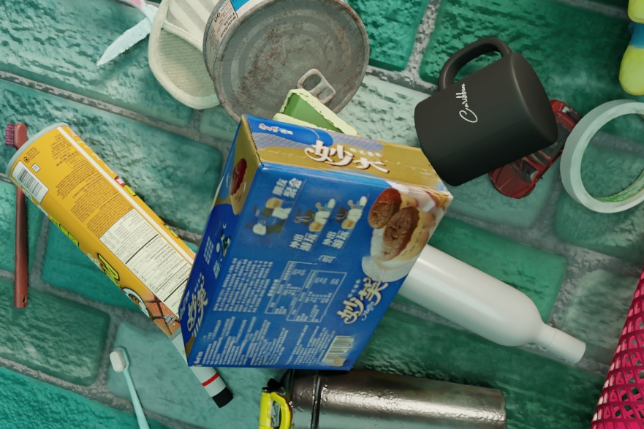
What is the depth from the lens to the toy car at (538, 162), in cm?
57.7
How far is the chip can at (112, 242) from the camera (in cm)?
63.3
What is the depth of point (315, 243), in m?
0.506
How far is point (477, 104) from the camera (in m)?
0.512
